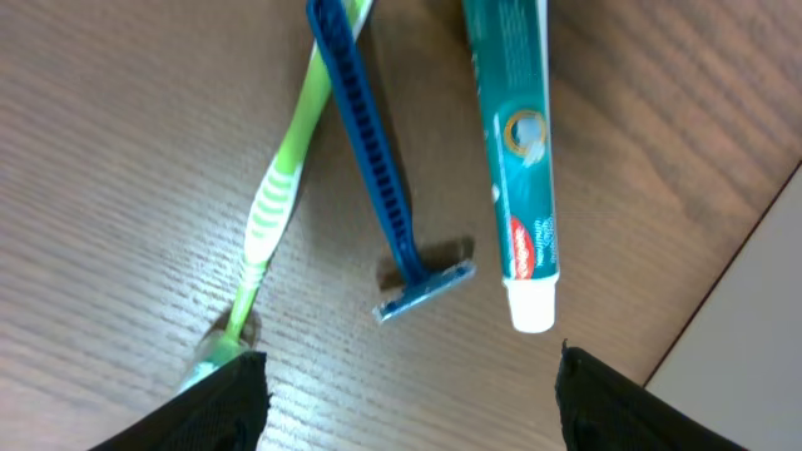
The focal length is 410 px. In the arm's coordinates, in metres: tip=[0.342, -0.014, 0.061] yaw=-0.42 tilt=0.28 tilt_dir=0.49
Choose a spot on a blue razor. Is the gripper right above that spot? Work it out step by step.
Blue razor: at (427, 283)
Where the gripper would land: (370, 267)
Error right in the picture ≈ 0.022 m
Error up in the picture ≈ -0.005 m
Picture right, in the arm's axes = (cos(yaw), sin(yaw)) = (cos(-0.42), sin(-0.42)) = (0.913, -0.408)
Picture up, in the arm's axes = (-sin(yaw), cos(yaw)) = (0.408, 0.913)
Move = error right * picture right + error up * picture up = 0.022 * (0.913, -0.408) + (-0.005) * (0.408, 0.913) = (0.018, -0.014) m
Goal = tip + move = (0.342, -0.014) + (0.018, -0.014) = (0.360, -0.028) m
Distance to move = sqrt(0.018^2 + (-0.014)^2) = 0.023 m
Lined up (within 0.02 m)? 0.023 >= 0.02, so no
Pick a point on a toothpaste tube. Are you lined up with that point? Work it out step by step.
Toothpaste tube: at (505, 20)
Where the gripper would land: (370, 267)
Error right in the picture ≈ 0.046 m
Error up in the picture ≈ 0.092 m
Picture right, in the arm's axes = (cos(yaw), sin(yaw)) = (cos(-0.42), sin(-0.42)) = (0.913, -0.408)
Picture up, in the arm's axes = (-sin(yaw), cos(yaw)) = (0.408, 0.913)
Move = error right * picture right + error up * picture up = 0.046 * (0.913, -0.408) + 0.092 * (0.408, 0.913) = (0.080, 0.065) m
Goal = tip + move = (0.342, -0.014) + (0.080, 0.065) = (0.422, 0.051) m
Distance to move = sqrt(0.080^2 + 0.065^2) = 0.103 m
Lined up (within 0.02 m)? 0.103 >= 0.02, so no
